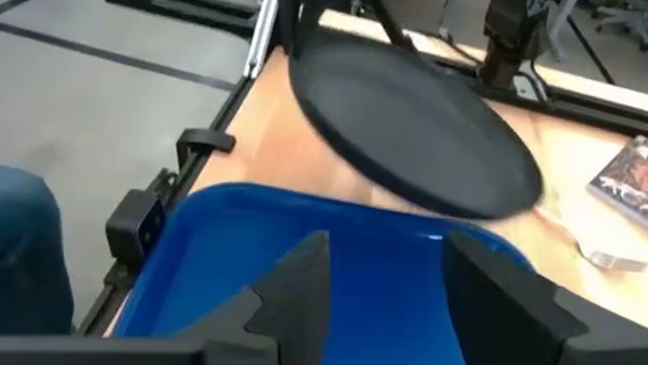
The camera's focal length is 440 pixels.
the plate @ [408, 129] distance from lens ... 35.9 centimeters.
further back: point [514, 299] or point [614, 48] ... Point [614, 48].
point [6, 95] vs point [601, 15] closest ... Point [6, 95].
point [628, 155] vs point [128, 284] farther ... Point [628, 155].
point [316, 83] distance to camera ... 35.2 centimeters.
